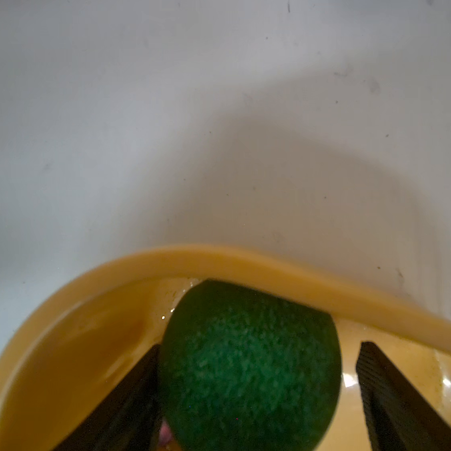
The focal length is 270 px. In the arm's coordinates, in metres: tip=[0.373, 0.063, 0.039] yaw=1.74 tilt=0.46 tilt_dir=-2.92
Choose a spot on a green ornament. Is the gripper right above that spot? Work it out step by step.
Green ornament: at (249, 371)
Where the gripper would land: (259, 360)
Offset right in the picture ≈ -0.002 m
Offset up in the picture ≈ 0.008 m (measured in the arm's xy plane; from this camera angle, the point appears below the landing spot)
Picture right, in the arm's axes = (cos(yaw), sin(yaw)) = (cos(1.74), sin(1.74)) = (-0.168, 0.986)
Picture up, in the arm's axes = (-sin(yaw), cos(yaw)) = (-0.986, -0.168)
Move = offset right · picture right + offset up · picture up = -0.002 · (-0.168, 0.986) + 0.008 · (-0.986, -0.168) = (-0.008, -0.003) m
New position = tip + move = (0.373, 0.063) + (-0.008, -0.003) = (0.365, 0.060) m
Length of the move = √((-0.008)² + (-0.003)²) = 0.009 m
Lined up (within 0.02 m)? 0.009 < 0.02, so yes
